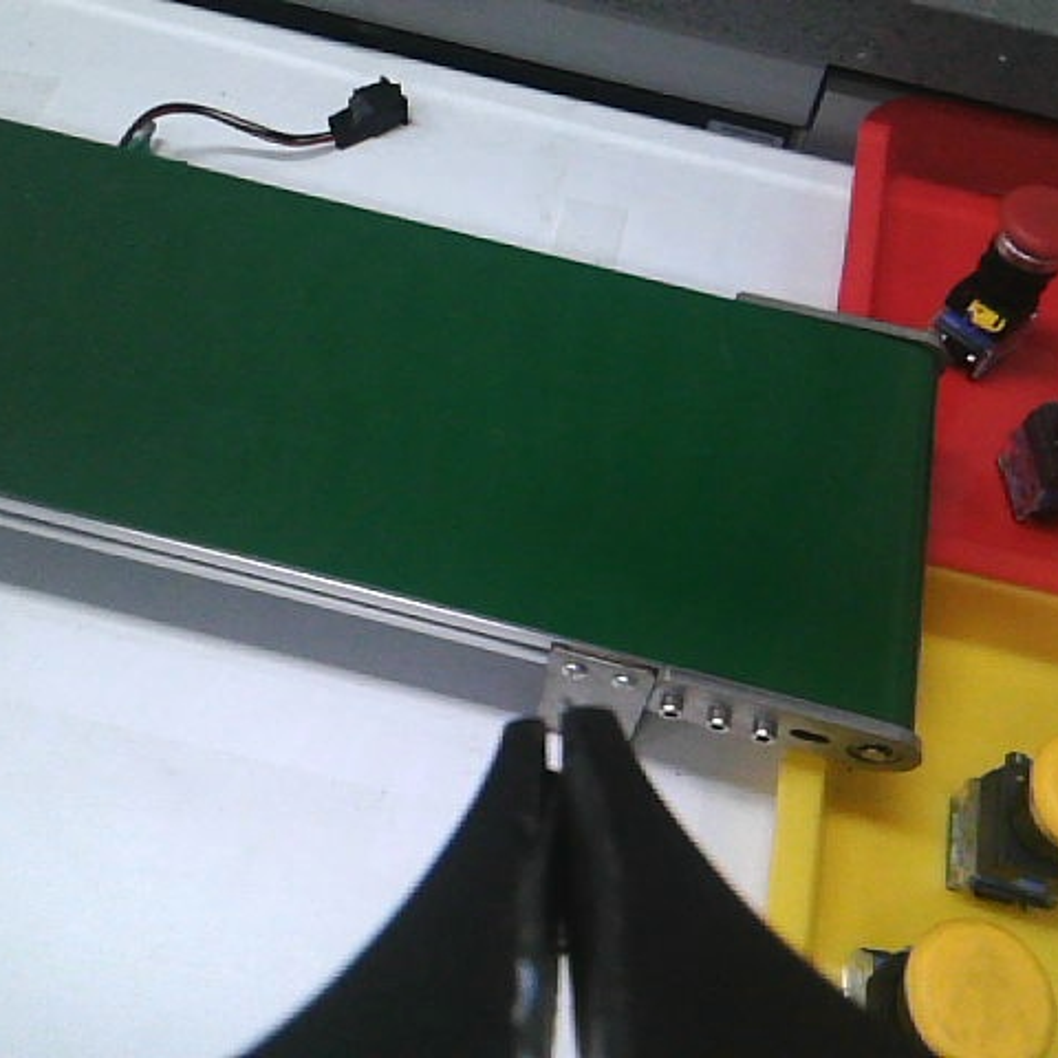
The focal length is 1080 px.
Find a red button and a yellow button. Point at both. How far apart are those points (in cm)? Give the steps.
Red button: pixel (1050, 225), depth ~ 42.2 cm
Yellow button: pixel (981, 1001), depth ~ 27.5 cm
Gap in the image plane ~ 24.7 cm
Depth gap = 42.2 - 27.5 = 14.7 cm
Total distance = sqrt(gap in the image plane**2 + depth gap**2) = sqrt(24.7**2 + 14.7**2) = 28.7 cm
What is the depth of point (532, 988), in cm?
6.8
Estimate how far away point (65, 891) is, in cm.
34.2
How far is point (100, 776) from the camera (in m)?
0.361
